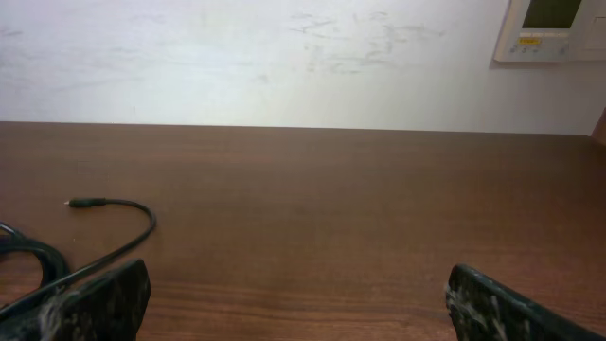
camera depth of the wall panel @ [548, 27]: 20.0 inches
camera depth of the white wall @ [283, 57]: 22.2 inches
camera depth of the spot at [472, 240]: 14.0 inches
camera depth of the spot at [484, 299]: 3.1 inches
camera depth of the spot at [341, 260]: 12.8 inches
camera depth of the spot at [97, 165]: 19.4 inches
